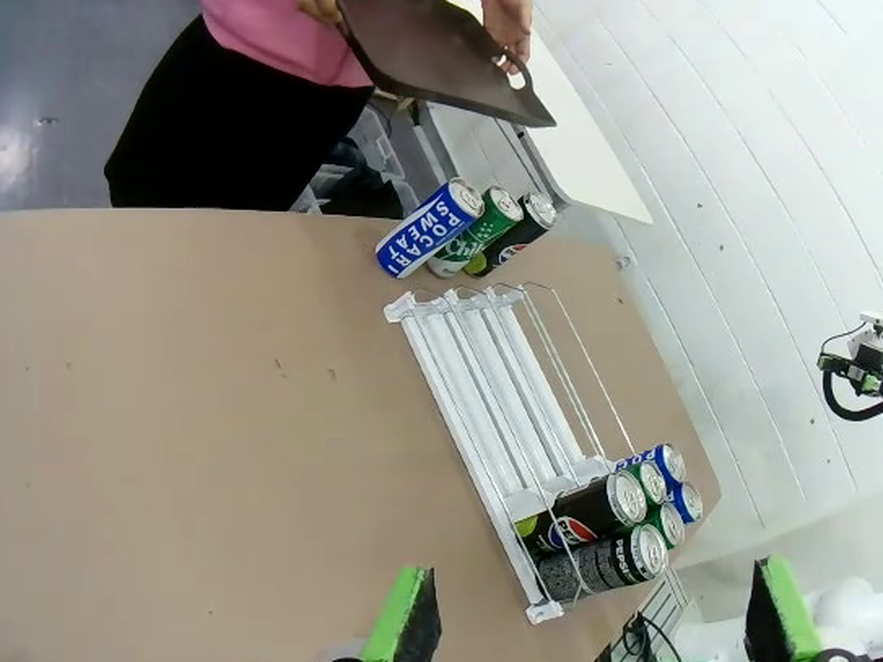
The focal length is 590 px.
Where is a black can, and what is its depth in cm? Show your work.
Position in the image: (537, 210)
Edge pixels: (473, 275), (550, 198)
Apparent size = sqrt((550 - 473)^2 + (275 - 198)^2) = 109 px
Actual size ≈ 14.4 cm
Distance = focal length * actual size / apparent size = 590 * 14.4 / 109 = 77.9 cm
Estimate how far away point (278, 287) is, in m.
0.534
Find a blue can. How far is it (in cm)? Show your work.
Position in the image: (454, 205)
Edge pixels: (414, 212), (443, 245)
Apparent size = sqrt((443 - 414)^2 + (245 - 212)^2) = 44 px
Actual size ≈ 4.9 cm
Distance = focal length * actual size / apparent size = 590 * 4.9 / 44 = 65.7 cm
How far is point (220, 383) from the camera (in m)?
0.448
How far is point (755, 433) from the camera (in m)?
1.983
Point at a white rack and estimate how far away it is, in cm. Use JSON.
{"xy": [516, 441], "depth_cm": 69.8}
